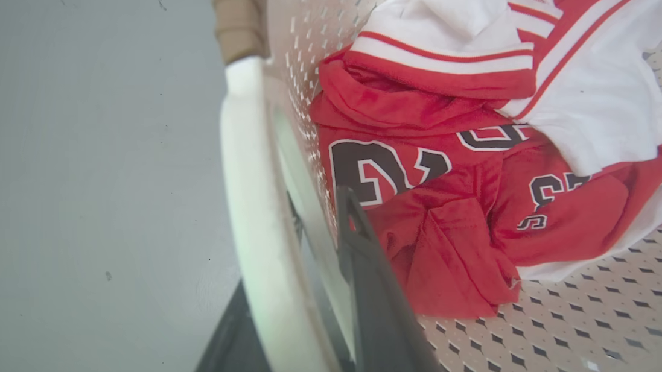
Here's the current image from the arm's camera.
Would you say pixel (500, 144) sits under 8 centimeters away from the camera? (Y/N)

N.

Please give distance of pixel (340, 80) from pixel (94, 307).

The segment joining pixel (340, 80) and pixel (94, 307) has a length of 51.2 centimeters.

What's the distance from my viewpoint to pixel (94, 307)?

The z-distance from the camera to pixel (94, 307) is 43.4 centimeters.

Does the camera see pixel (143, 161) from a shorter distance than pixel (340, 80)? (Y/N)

N.

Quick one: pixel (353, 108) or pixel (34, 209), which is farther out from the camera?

When pixel (34, 209) and pixel (353, 108) are compared by camera distance, the farther is pixel (34, 209).

